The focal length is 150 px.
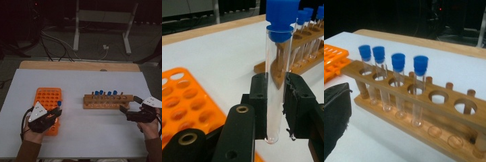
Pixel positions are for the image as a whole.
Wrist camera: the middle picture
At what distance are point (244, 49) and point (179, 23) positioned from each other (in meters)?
1.971

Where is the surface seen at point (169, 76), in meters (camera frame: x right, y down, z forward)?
(-0.103, -0.007, 0.227)

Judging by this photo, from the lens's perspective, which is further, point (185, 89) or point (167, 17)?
point (167, 17)

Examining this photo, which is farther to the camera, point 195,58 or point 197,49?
point 197,49

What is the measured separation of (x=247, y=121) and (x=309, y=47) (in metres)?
0.286

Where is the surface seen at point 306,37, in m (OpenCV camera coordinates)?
(0.109, -0.076, 0.249)

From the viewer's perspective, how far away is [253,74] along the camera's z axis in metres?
0.308

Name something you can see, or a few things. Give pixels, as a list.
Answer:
- clear test tube (274, 91)

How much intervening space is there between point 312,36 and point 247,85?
14.5cm

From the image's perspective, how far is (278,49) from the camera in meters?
0.068

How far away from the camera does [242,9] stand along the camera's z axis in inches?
98.93

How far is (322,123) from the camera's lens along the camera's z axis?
0.059 m

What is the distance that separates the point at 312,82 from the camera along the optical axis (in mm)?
290

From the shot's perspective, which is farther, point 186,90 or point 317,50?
point 317,50

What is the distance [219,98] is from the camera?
0.259 meters

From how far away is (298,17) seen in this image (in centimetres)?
23.0

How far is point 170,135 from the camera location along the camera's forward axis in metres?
0.158

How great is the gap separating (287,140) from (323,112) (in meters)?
0.153
